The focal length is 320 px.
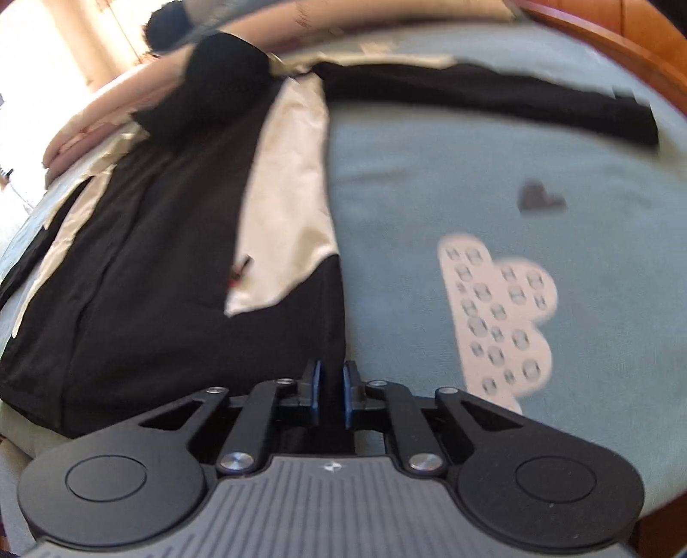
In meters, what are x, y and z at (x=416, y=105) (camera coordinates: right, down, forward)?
(0.092, -0.204, 0.302)

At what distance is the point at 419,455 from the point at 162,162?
1.622 ft

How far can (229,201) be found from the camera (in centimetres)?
27.1

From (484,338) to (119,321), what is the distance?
267 mm

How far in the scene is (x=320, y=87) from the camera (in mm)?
342

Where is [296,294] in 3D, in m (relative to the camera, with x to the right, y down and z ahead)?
(-0.022, 0.002, 0.197)

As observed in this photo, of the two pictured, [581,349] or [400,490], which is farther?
[581,349]

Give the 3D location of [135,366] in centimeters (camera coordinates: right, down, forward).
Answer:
(-14.2, 5.4, 19.8)

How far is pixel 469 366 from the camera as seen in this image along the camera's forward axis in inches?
5.98

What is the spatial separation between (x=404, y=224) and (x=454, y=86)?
204 mm

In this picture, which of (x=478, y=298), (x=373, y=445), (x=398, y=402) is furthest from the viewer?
(x=478, y=298)

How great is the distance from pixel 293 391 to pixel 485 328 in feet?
0.37

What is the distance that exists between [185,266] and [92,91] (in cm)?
285.1

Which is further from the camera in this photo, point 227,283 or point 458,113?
point 458,113

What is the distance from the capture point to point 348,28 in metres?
0.69

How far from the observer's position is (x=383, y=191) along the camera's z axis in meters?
0.24

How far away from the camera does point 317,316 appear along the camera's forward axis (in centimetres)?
18.4

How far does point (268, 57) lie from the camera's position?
375 millimetres

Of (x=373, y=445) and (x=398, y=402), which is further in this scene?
(x=373, y=445)

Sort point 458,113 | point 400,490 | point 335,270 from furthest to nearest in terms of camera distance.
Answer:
1. point 458,113
2. point 335,270
3. point 400,490

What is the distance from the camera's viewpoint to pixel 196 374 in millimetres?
170

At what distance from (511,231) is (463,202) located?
0.04m

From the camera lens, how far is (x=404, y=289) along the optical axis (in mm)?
186
